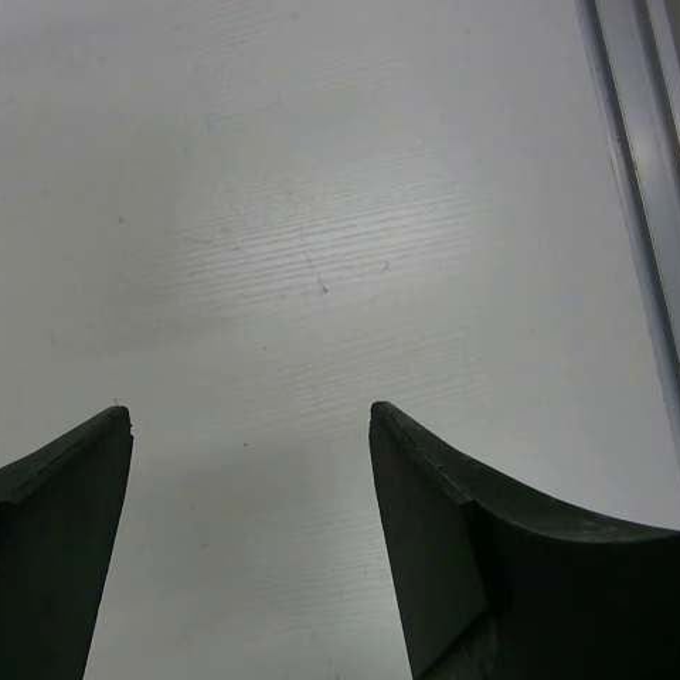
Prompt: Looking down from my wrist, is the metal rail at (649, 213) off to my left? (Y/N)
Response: N.

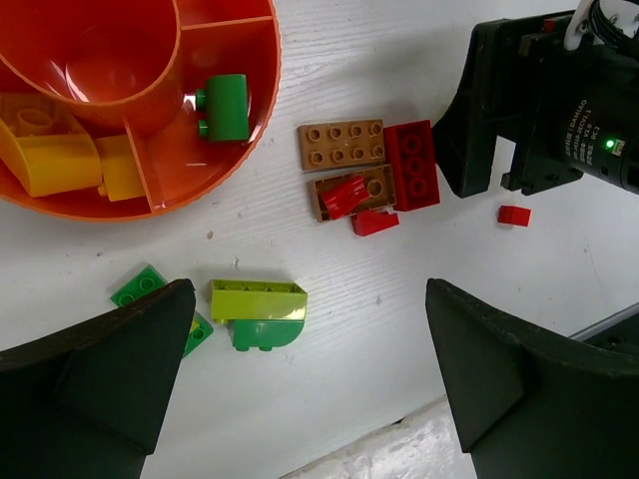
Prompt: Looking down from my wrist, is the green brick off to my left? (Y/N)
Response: Y.

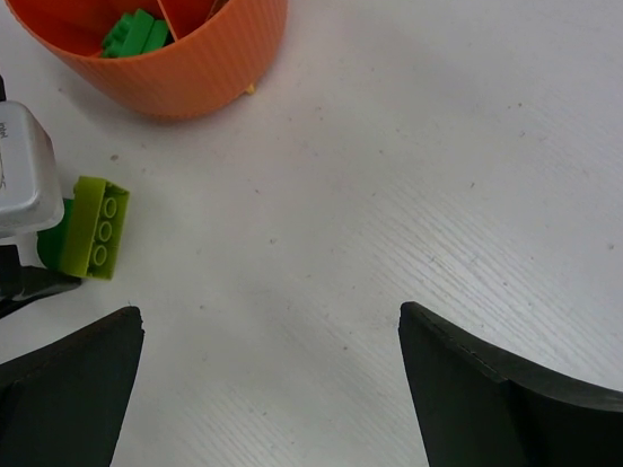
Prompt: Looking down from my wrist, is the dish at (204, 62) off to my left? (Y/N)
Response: Y.

